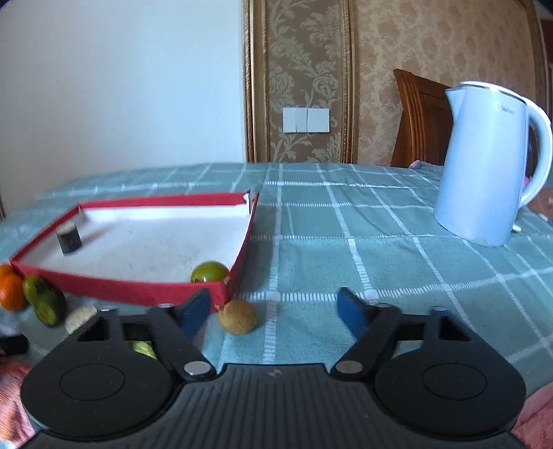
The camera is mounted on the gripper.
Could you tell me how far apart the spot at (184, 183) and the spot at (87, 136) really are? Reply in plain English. A string stretched from the spot at (184, 183) to the spot at (87, 136) would measure 62.8 cm.
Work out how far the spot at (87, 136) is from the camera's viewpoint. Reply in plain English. The spot at (87, 136) sits 74.8 cm from the camera.
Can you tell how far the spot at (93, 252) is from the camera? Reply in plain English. The distance between the lens and the spot at (93, 252) is 27.9 cm.
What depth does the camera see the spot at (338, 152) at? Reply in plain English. The spot at (338, 152) lies at roughly 92.4 cm from the camera.
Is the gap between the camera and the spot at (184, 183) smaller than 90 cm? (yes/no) Yes.
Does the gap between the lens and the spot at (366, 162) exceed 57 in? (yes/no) No.
